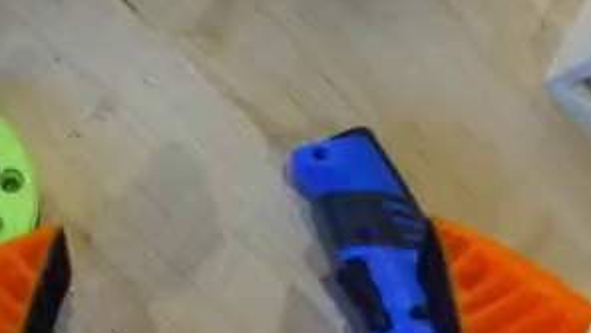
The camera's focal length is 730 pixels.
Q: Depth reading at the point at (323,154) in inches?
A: Maybe 13.0 inches.
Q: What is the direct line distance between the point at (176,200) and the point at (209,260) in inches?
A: I get 1.2 inches.
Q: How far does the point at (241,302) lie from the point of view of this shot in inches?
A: Estimated at 12.8 inches.
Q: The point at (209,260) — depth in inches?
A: The depth is 12.7 inches.
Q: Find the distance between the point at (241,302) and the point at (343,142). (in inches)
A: Looks like 3.3 inches.
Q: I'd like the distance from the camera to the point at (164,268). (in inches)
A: Roughly 12.3 inches from the viewpoint.
